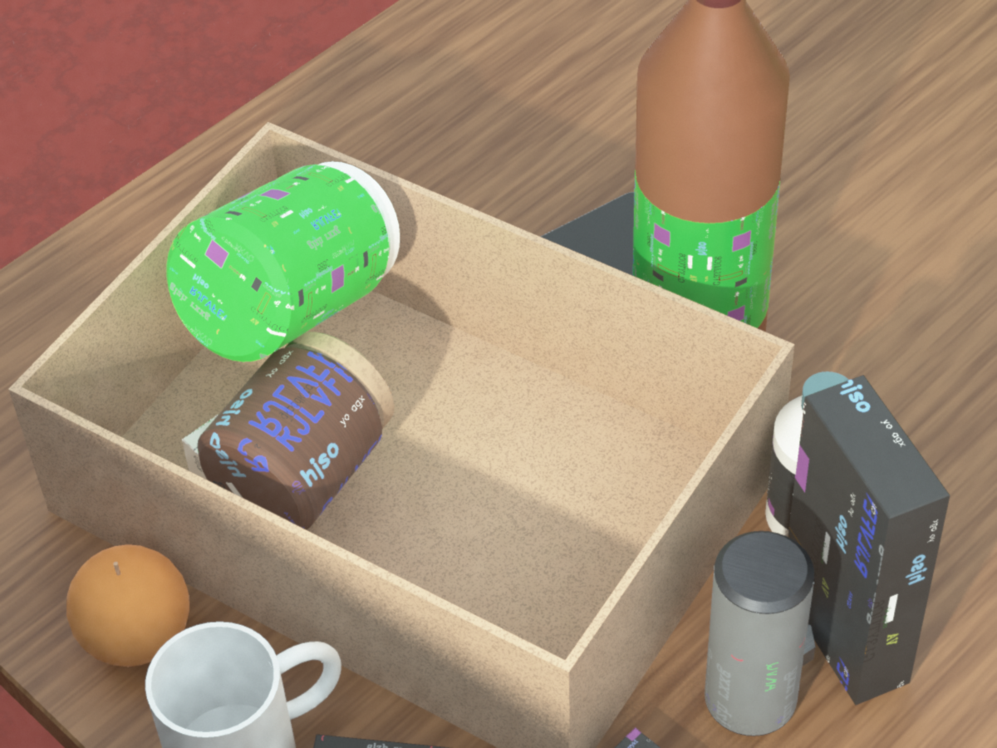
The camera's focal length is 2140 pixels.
The direct distance between the mug at (231, 688) and the can at (758, 632) works out to 0.31 meters.
From where the picture was taken, the can at (758, 632) is about 1.13 meters away.
The distance between the camera and the jar at (298, 428) comes out to 1.24 meters.
The camera sees pixel (546, 607) at a depth of 1.28 meters.
